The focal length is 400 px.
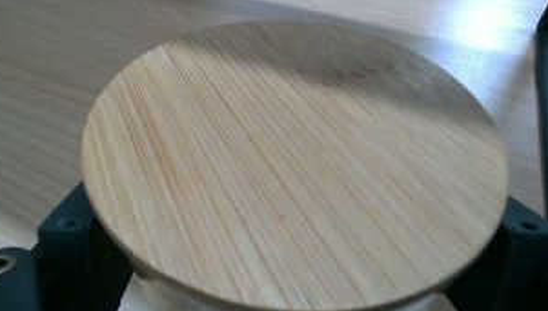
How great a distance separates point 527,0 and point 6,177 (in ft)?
1.170

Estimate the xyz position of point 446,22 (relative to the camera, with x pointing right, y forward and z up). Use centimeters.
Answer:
(11.6, 27.6, 9.0)

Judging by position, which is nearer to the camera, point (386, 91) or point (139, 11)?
point (386, 91)

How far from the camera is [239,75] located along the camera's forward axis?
0.062 m

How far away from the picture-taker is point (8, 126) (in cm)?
18.1

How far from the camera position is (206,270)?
40 mm

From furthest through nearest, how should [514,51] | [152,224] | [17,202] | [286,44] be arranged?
[514,51] → [17,202] → [286,44] → [152,224]

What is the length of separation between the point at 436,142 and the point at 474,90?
190 mm

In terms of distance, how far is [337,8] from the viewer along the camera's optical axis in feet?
0.933

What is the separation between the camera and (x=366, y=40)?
72 mm

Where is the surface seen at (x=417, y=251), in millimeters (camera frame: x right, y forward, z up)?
(15, 43, -10)

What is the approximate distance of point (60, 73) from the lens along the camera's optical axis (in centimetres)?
21.3

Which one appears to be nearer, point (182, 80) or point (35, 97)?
point (182, 80)

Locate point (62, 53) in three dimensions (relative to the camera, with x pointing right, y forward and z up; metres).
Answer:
(-0.127, 0.228, 0.062)

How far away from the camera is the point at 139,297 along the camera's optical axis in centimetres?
11.4

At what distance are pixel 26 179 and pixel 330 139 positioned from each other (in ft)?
0.504

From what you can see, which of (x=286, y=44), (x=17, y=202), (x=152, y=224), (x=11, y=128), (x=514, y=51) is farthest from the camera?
(x=514, y=51)

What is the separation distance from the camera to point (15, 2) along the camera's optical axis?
274 mm

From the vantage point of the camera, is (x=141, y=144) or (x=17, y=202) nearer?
(x=141, y=144)

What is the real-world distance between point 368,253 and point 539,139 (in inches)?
7.49

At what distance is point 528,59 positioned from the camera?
9.74 inches

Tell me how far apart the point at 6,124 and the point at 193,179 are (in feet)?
0.595

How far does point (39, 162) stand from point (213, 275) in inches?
6.27
